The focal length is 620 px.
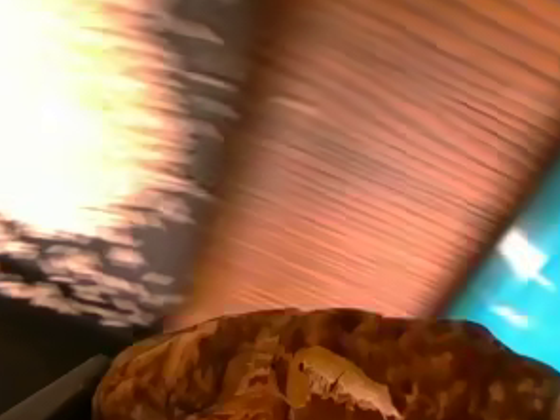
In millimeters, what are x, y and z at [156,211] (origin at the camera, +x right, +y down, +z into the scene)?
(-37, 0, 195)

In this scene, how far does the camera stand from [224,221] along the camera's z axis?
190mm

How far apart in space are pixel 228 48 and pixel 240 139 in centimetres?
2.7

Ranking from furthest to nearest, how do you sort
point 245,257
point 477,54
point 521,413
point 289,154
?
1. point 245,257
2. point 289,154
3. point 477,54
4. point 521,413

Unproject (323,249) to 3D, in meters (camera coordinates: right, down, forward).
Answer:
(0.014, 0.012, 0.187)

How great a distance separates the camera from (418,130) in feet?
0.503

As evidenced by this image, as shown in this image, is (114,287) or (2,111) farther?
(114,287)

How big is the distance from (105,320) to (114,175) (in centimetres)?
7.1

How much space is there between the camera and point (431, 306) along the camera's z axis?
0.190 m

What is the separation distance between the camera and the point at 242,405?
73 mm

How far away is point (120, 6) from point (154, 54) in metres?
0.014

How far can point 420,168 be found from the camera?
16.0 cm

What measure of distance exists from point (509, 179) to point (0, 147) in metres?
0.149

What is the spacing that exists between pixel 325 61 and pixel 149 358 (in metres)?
0.091

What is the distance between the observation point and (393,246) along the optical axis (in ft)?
0.589

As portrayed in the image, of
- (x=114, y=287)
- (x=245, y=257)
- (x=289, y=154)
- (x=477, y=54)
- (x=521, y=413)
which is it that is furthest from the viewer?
(x=114, y=287)

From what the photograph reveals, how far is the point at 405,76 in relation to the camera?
145mm

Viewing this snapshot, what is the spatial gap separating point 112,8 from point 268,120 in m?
0.047

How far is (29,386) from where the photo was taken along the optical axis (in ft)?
0.926

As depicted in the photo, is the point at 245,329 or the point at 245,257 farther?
the point at 245,257

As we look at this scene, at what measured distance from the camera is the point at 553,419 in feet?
0.216

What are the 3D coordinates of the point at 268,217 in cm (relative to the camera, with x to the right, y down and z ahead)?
(-0.3, 0.2, 18.5)

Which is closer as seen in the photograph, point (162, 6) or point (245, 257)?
point (162, 6)
